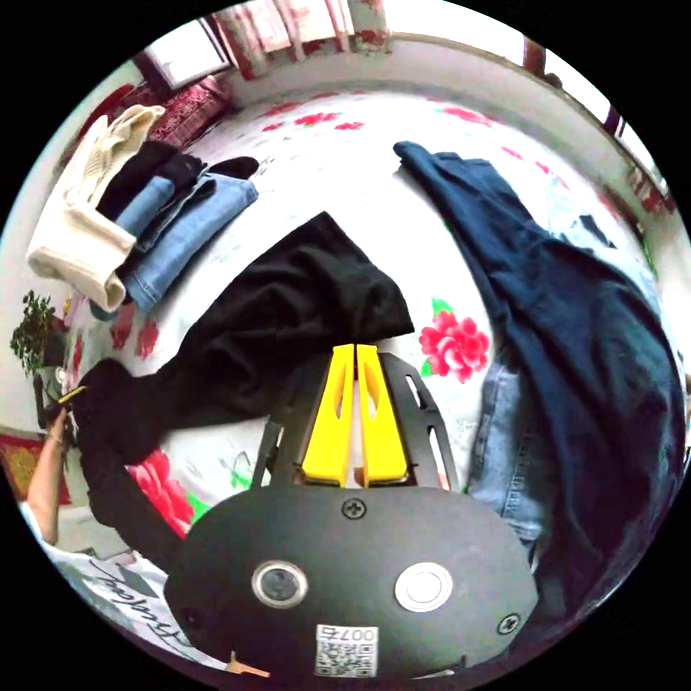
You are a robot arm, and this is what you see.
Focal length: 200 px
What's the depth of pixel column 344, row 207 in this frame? 23.2 cm
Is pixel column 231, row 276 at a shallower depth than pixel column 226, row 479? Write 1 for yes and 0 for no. 0
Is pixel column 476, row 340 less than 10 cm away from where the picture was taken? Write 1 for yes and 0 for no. 0
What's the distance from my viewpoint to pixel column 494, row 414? 14.9 cm
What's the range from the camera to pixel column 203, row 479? 18.4 cm
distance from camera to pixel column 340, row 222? 22.7 cm
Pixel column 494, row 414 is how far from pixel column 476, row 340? 7.6 cm
